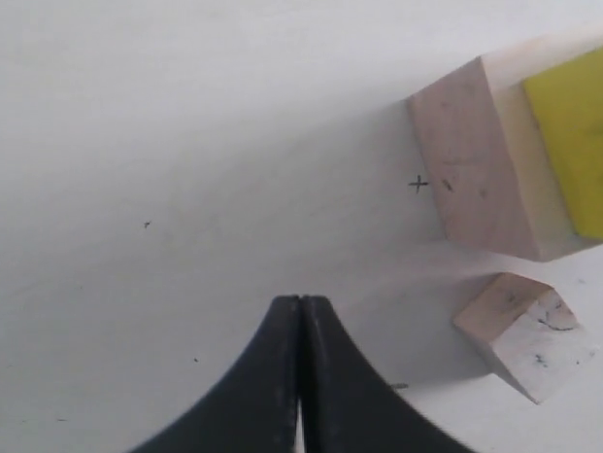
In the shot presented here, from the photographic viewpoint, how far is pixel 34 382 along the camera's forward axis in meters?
0.23

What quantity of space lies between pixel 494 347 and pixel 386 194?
3.39 inches

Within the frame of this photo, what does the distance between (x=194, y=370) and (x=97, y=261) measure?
0.233 ft

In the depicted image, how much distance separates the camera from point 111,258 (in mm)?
231

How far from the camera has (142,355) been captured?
0.24m

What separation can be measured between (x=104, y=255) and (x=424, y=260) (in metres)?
0.16

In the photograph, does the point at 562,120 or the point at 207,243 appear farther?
the point at 207,243

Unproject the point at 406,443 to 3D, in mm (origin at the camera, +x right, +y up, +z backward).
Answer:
(13, -28, -63)

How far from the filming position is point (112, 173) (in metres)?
0.23

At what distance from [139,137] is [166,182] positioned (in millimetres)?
25

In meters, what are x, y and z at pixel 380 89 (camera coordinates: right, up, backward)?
(0.040, 0.070, -0.242)

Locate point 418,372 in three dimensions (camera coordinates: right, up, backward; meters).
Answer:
(0.061, -0.076, -0.254)

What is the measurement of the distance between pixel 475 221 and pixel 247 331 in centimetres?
12.1

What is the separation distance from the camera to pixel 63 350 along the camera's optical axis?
0.758ft

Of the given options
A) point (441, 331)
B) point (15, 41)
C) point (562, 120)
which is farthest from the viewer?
point (441, 331)

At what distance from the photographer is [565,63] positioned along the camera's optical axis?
0.470 feet

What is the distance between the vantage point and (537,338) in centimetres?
21.9

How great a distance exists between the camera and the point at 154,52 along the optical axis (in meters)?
0.23

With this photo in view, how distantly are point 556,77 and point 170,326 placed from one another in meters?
0.19

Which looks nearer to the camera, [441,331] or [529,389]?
[529,389]

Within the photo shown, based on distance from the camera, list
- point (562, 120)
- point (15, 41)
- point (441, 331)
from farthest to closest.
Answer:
point (441, 331)
point (15, 41)
point (562, 120)

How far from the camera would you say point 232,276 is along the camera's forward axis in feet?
0.78

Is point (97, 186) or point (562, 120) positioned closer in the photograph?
point (562, 120)
